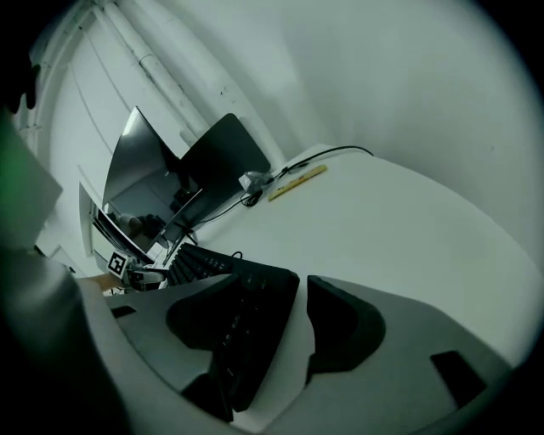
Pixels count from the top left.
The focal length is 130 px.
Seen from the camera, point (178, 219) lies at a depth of 42.5 centimetres.
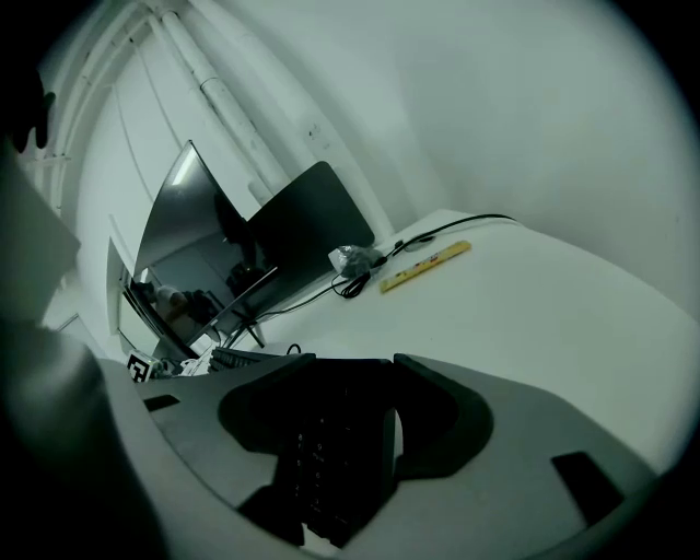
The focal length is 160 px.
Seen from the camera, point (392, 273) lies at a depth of 28.4 centimetres.
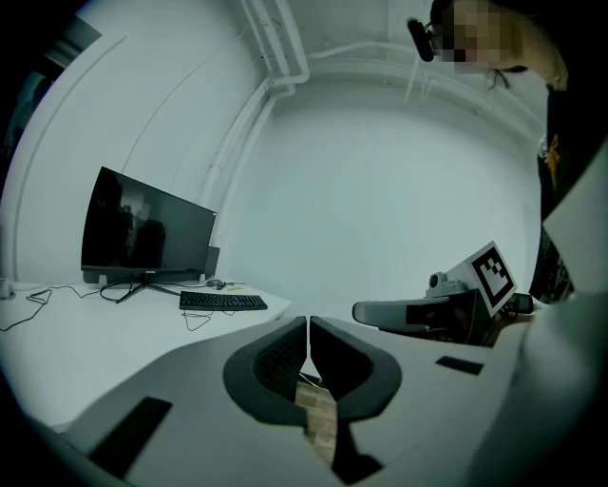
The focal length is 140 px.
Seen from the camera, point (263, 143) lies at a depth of 132.2 centimetres.
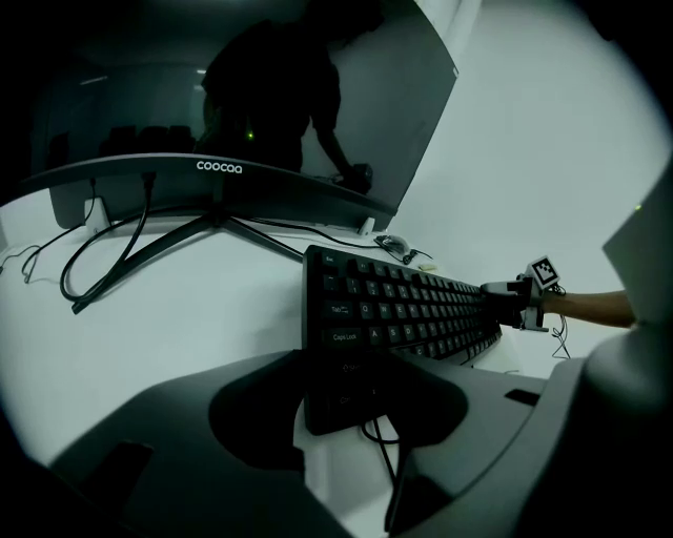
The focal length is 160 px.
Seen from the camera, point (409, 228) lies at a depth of 72.5 centimetres.
